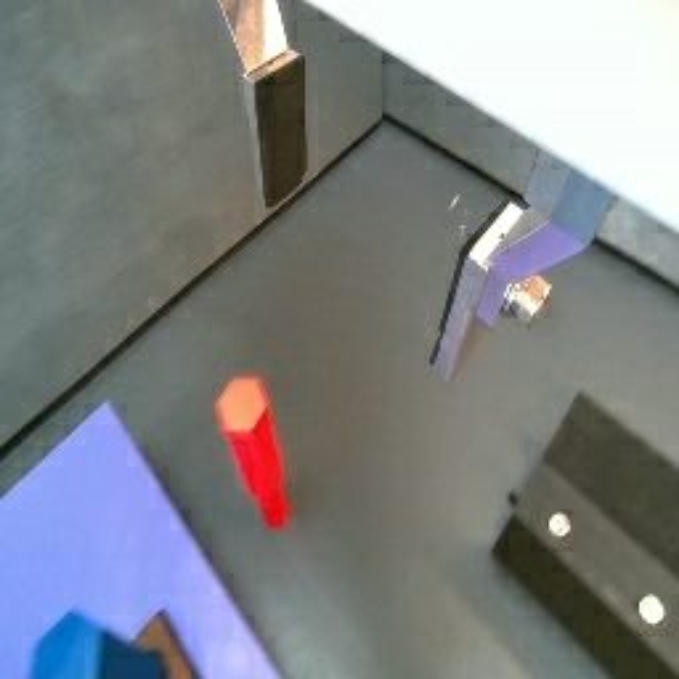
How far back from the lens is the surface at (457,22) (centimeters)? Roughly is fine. I'd estimate 7 cm.
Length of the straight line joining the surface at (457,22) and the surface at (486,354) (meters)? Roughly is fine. roughly 0.26 m
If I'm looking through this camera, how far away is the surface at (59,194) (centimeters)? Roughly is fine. Looks like 30 cm.
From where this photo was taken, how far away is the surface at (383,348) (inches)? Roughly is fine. That's 13 in.
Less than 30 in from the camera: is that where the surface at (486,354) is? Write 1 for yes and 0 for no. 1
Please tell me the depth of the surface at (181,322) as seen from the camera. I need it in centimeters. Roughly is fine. Depth: 34 cm.
